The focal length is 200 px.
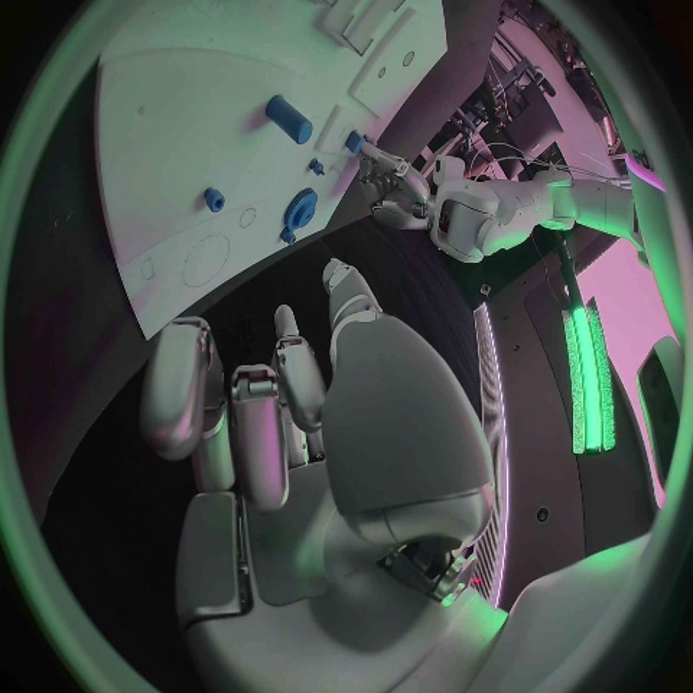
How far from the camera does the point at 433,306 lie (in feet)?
5.639

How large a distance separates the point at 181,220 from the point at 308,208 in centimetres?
19.2

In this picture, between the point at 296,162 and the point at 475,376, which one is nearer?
the point at 296,162

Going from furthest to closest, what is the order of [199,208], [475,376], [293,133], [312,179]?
[475,376] → [312,179] → [199,208] → [293,133]

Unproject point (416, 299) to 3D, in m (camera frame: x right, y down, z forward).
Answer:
(0.611, -0.298, 1.497)

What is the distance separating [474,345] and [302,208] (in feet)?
9.374

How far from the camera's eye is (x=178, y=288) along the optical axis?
0.534 feet

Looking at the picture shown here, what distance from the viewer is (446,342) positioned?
1.693 metres

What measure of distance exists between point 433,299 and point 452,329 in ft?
1.301

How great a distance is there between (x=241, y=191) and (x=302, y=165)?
0.089 meters

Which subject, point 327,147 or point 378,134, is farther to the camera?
point 378,134

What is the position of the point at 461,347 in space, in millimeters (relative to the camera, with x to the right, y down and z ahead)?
(1349, 18, 1945)

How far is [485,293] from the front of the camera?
2.696 metres

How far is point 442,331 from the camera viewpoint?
66.58 inches

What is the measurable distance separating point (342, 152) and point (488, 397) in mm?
2448

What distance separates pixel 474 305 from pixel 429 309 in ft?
6.446

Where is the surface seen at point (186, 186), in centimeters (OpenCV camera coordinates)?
(-11.0, -9.0, 9.5)

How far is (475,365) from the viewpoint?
2.177 meters

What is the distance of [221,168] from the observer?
0.109 m

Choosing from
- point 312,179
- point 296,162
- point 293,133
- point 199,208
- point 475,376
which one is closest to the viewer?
point 293,133

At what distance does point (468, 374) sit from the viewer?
1893 millimetres

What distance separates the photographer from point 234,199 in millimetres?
151

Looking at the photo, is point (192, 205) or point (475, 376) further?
point (475, 376)
